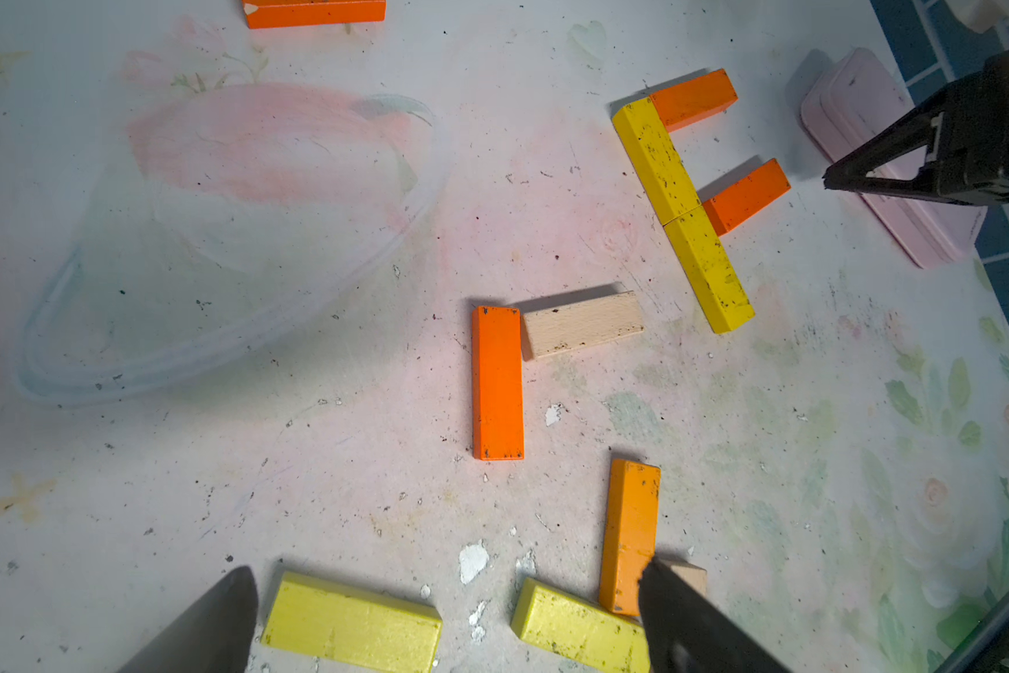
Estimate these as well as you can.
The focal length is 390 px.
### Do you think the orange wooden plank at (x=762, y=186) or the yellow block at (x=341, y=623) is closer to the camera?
the yellow block

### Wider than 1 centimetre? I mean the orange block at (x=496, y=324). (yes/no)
yes

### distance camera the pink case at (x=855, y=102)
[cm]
roughly 33.7 centimetres

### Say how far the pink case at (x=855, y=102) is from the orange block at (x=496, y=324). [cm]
roughly 38.3 centimetres

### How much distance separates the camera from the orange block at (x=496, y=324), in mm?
roughly 243 millimetres

